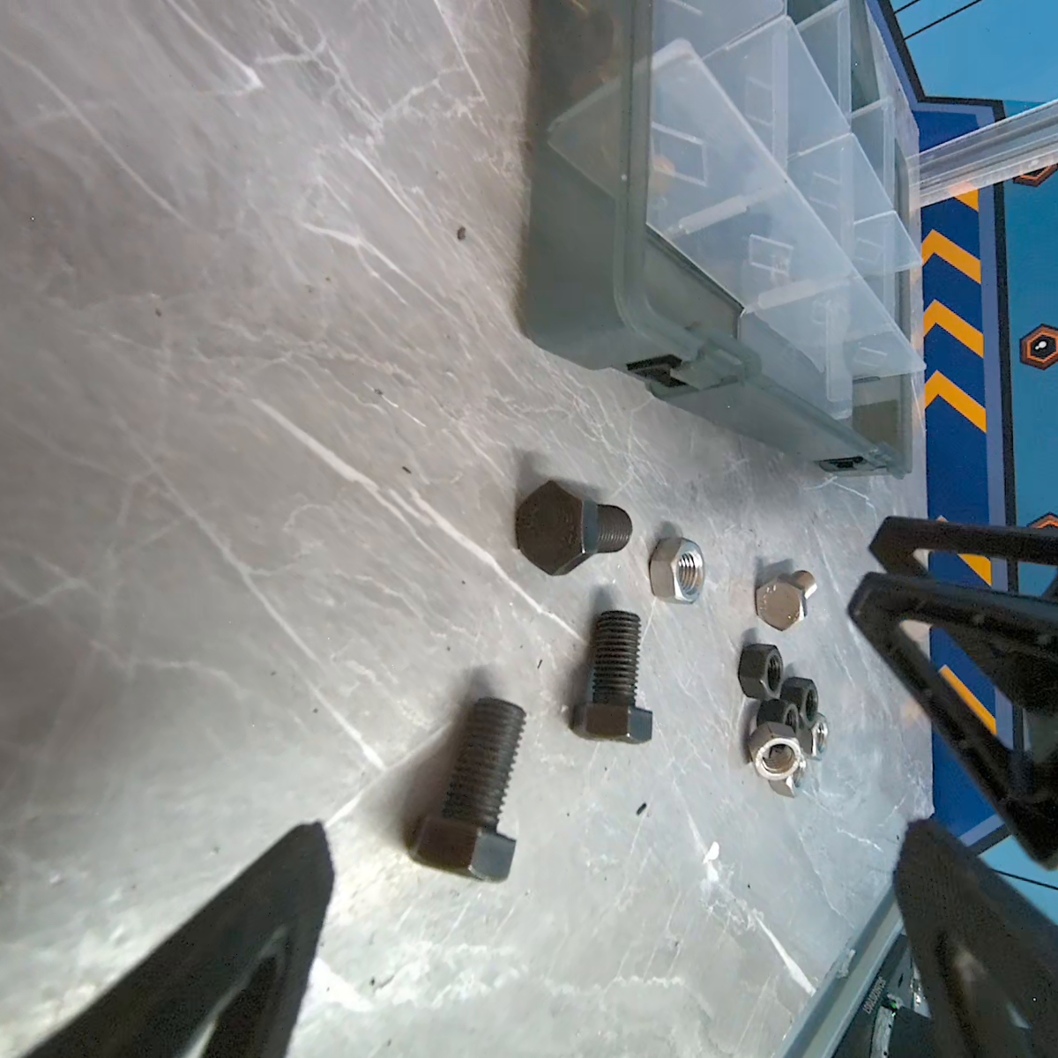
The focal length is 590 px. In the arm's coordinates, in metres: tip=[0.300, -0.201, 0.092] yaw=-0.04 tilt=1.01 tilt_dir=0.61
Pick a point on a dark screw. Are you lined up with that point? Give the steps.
Dark screw: pixel (458, 843)
Spot straight below the gripper: (351, 761)
Gap right in the image ≈ 0.017 m
Gap up in the image ≈ -0.018 m
Image right, in the arm's axes = (cos(yaw), sin(yaw)) = (cos(-0.04), sin(-0.04)) = (0.999, -0.040)
Image up, in the arm's axes = (-sin(yaw), cos(yaw)) = (0.040, 0.999)
Move = gap right * image right + gap up * image up = 0.017 * (0.999, -0.040) + (-0.018) * (0.040, 0.999) = (0.016, -0.019) m
Target = tip + move = (0.300, -0.201) + (0.016, -0.019) = (0.316, -0.220) m
Distance to move = sqrt(0.016^2 + (-0.019)^2) = 0.025 m
Lined up (within 0.02 m)? 0.025 >= 0.02, so no
